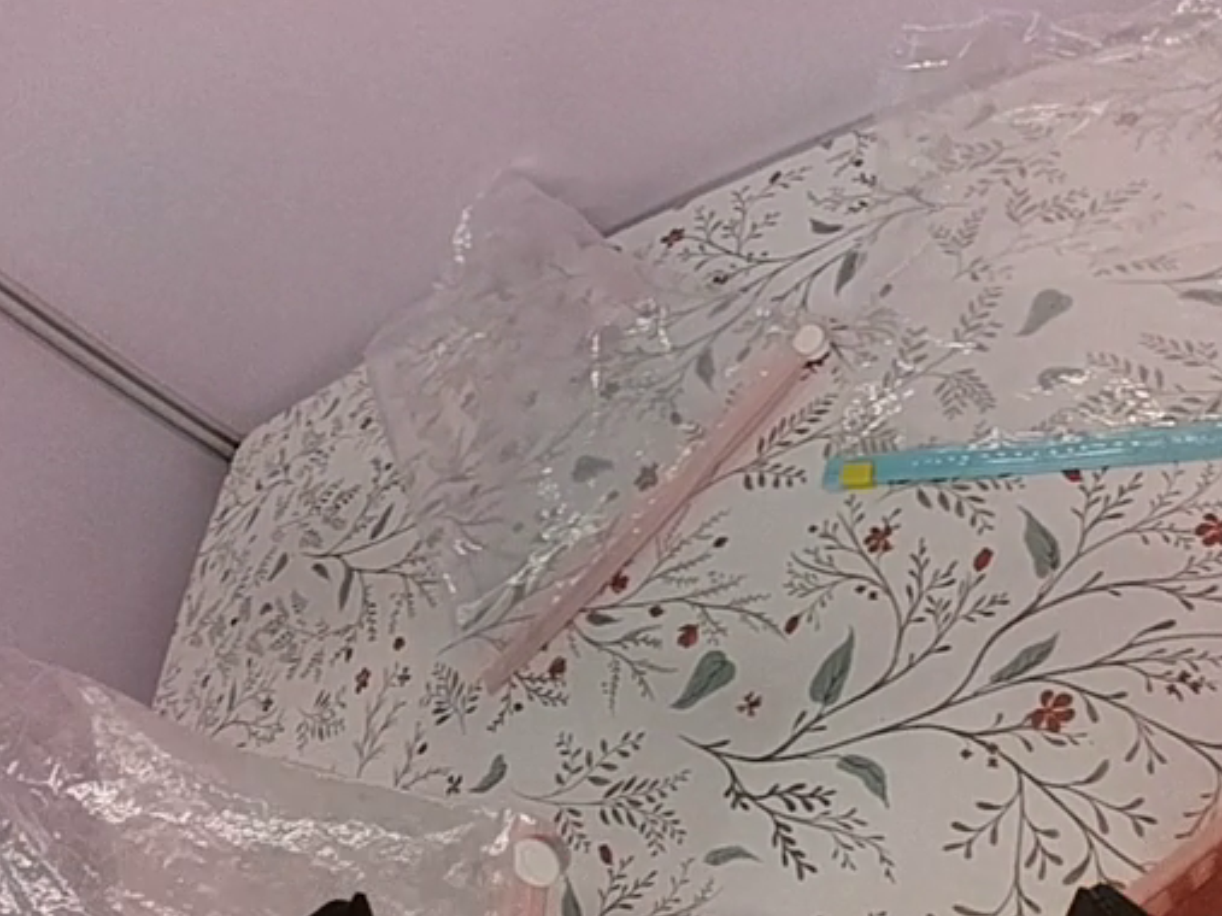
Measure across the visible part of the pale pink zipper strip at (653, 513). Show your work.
True size ≈ 25.2 cm
Edge pixels: (491, 691), (821, 330)
Size in the image = sqrt((821 - 491)^2 + (691 - 330)^2) = 489 px
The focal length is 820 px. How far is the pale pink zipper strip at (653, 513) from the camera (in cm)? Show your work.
Depth = focal length * true size / size in the image = 820 * 25.2 / 489 = 42.3 cm
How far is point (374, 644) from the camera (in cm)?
50.3
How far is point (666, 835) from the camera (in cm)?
32.8
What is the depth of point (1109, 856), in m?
0.23
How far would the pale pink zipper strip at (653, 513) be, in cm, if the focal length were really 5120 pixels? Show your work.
Depth = focal length * true size / size in the image = 5120 * 25.2 / 489 = 263.9 cm
